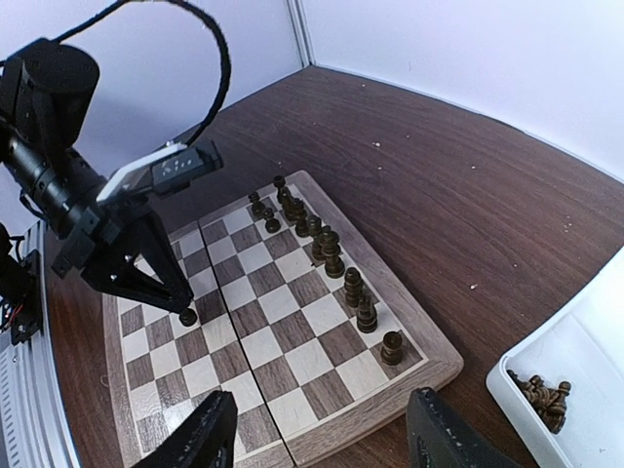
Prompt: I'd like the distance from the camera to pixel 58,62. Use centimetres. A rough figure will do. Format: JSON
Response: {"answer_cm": 15}

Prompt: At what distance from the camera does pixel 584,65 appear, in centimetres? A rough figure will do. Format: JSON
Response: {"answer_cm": 30}

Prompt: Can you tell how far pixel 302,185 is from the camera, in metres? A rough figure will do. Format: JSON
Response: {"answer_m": 0.38}

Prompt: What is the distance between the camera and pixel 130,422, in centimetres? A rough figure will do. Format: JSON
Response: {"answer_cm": 22}

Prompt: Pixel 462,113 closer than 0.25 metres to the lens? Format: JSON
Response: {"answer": false}

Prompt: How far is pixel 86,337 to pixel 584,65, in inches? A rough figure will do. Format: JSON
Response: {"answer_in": 29}

